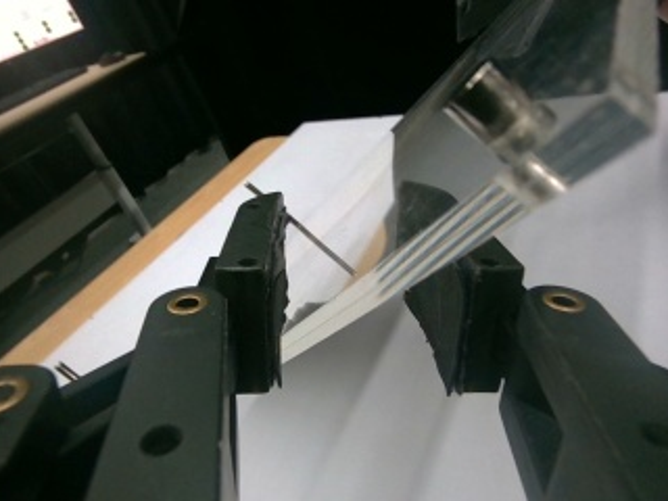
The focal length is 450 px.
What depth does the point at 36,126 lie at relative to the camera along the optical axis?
1140 mm

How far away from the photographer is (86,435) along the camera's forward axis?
2.43 inches

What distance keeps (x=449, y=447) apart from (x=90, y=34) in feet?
6.661

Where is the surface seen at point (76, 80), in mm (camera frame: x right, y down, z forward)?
(-821, -542, 1408)

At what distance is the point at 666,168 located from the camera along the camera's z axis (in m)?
0.362

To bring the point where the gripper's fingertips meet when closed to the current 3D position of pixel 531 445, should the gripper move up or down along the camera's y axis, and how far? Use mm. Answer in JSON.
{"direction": "down", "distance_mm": 37}

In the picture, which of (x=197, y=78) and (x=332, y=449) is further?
(x=197, y=78)

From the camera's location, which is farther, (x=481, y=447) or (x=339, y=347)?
(x=339, y=347)

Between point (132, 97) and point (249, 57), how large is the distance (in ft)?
3.624

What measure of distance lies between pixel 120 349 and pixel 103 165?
5.305 ft

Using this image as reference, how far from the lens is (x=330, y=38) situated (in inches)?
44.11

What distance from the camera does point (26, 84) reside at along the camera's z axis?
1.576 m

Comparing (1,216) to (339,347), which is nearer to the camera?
(339,347)

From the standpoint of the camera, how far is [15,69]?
1542 mm

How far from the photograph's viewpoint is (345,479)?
9.38 inches

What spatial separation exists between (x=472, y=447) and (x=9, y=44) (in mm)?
1905

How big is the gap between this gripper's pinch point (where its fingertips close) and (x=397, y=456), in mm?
178

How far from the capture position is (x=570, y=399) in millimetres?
60

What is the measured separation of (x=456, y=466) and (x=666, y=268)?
18.6 centimetres

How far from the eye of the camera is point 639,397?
5.7cm

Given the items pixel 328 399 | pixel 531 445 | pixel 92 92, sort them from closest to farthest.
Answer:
pixel 531 445, pixel 328 399, pixel 92 92

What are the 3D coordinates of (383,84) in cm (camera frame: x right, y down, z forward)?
(11.8, -40.1, 109.9)

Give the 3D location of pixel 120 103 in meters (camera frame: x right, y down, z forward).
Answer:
(-1.010, -0.695, 2.098)

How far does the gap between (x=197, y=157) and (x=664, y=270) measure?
272.2cm

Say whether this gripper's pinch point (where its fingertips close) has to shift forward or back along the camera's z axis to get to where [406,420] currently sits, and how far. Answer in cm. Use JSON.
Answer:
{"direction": "forward", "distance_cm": 14.7}

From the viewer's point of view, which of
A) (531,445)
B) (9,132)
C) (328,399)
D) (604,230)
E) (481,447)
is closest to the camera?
(531,445)

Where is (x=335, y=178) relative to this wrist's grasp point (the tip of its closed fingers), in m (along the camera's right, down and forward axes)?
(0.000, -0.076, 0.402)
